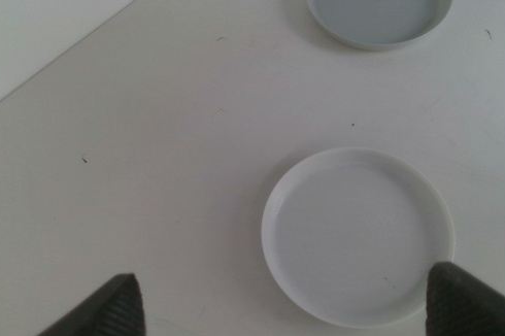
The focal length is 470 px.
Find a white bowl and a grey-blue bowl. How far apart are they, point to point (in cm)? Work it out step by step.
White bowl: pixel (358, 236), depth ≈ 46.4 cm
Grey-blue bowl: pixel (378, 15), depth ≈ 60.9 cm
Gap across the image ≈ 27.7 cm
Depth gap = 60.9 - 46.4 = 14.5 cm
Straight-line distance = √(gap across the image² + depth gap²) = √(27.7² + 14.5²) = 31.3 cm
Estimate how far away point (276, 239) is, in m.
0.465
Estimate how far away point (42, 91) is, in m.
0.589
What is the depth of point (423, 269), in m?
0.443
